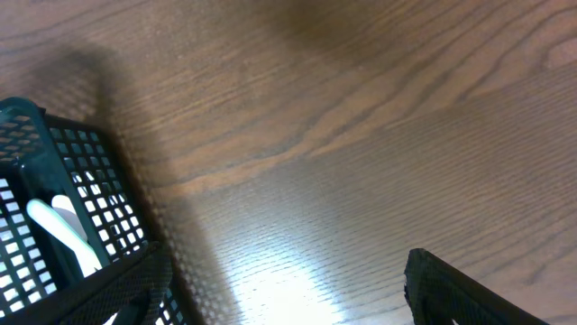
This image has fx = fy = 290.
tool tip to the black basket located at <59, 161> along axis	0.11m
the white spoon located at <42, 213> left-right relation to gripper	left
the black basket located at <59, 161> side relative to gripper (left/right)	left
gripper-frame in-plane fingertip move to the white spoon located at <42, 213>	left: 0.23m; down: 0.09m
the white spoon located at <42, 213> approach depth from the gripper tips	0.16m
